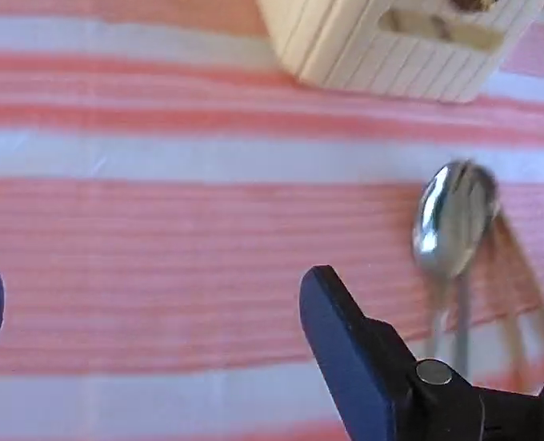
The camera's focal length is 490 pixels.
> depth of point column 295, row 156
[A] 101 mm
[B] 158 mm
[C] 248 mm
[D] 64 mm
[C] 248 mm
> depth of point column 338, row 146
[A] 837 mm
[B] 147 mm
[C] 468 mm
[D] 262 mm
[D] 262 mm
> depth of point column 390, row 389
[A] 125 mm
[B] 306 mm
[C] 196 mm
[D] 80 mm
[D] 80 mm
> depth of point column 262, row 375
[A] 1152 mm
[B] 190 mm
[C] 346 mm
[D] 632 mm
[B] 190 mm
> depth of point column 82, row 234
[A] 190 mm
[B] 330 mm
[A] 190 mm
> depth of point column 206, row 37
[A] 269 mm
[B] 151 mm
[A] 269 mm
